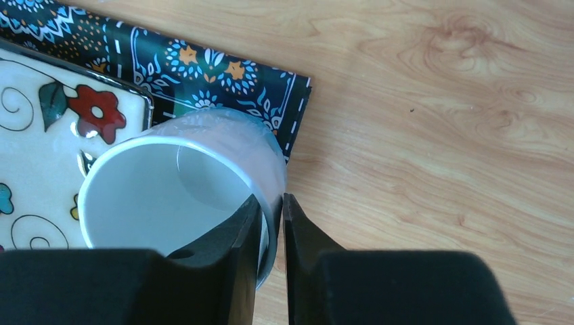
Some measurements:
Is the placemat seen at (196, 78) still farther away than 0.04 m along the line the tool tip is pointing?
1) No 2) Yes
2)
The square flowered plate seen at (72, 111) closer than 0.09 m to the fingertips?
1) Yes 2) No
2)
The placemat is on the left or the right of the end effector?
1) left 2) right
1)
